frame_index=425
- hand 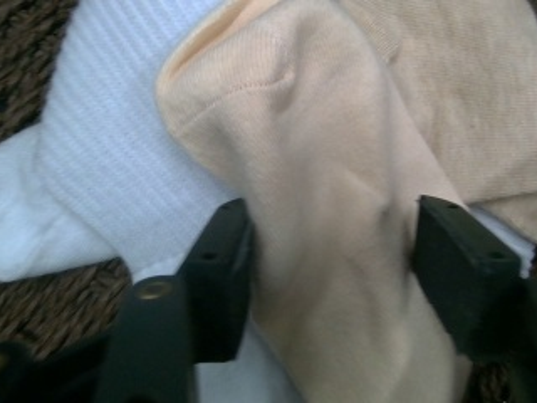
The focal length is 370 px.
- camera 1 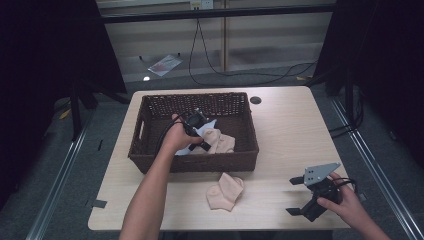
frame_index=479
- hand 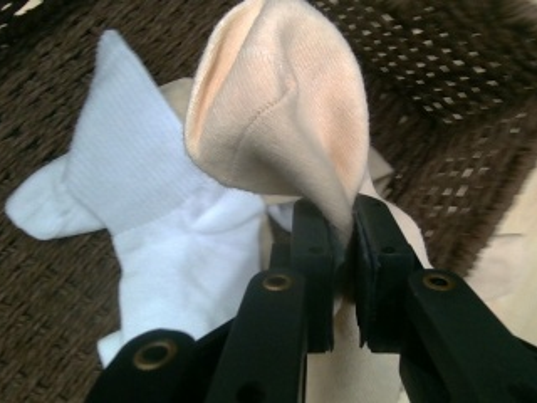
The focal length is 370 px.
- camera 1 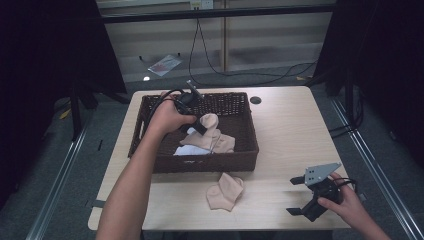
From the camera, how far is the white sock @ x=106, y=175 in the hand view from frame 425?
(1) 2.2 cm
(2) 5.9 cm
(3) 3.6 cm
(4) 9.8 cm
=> (4) 9.8 cm
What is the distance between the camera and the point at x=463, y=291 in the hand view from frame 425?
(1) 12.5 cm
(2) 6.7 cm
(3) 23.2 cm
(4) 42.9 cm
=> (2) 6.7 cm
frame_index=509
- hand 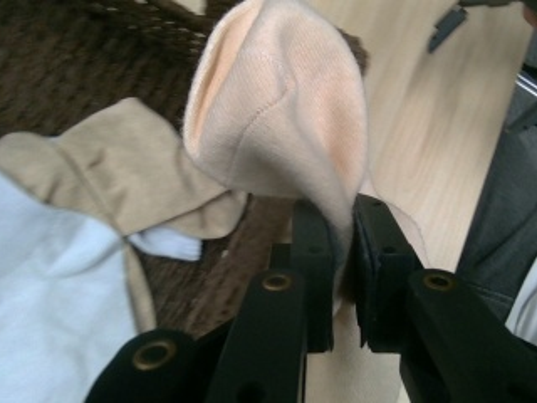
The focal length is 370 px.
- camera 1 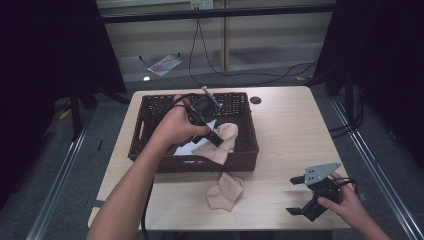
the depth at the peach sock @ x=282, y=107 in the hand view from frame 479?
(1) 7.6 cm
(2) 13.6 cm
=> (1) 7.6 cm
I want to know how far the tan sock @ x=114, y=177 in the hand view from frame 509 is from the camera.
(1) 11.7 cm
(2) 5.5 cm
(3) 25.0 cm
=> (3) 25.0 cm
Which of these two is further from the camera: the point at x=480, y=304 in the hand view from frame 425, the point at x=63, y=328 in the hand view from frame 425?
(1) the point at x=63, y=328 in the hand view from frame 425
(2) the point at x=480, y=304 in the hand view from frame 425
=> (1) the point at x=63, y=328 in the hand view from frame 425
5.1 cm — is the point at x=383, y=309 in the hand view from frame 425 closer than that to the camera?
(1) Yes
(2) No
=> (2) No
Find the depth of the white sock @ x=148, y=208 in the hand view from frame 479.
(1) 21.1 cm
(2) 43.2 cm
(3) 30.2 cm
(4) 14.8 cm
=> (1) 21.1 cm
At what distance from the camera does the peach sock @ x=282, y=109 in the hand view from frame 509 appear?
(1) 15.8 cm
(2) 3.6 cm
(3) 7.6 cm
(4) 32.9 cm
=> (3) 7.6 cm
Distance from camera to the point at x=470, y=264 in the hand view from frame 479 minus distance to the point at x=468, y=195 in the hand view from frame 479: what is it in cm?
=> -2.5 cm.
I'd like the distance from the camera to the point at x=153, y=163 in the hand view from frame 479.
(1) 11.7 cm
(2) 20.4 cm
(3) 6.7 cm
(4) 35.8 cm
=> (2) 20.4 cm
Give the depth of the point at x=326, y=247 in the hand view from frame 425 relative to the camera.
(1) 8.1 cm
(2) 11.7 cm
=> (1) 8.1 cm
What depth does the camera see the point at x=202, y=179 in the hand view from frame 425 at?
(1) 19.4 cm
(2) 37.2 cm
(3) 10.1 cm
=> (3) 10.1 cm
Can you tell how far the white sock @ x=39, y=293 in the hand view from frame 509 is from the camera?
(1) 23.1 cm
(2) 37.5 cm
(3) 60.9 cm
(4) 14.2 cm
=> (1) 23.1 cm
